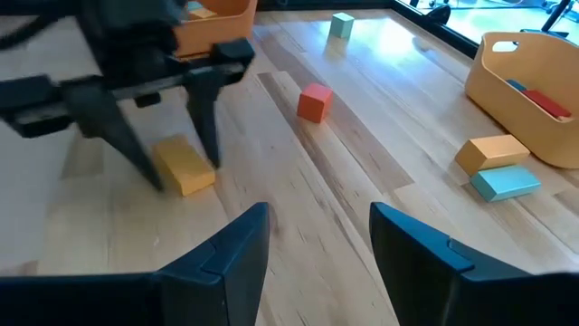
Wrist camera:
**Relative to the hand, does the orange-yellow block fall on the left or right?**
Left.

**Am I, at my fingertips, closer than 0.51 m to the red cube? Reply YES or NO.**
YES.

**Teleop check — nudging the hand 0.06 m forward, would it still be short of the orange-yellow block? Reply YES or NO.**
YES.

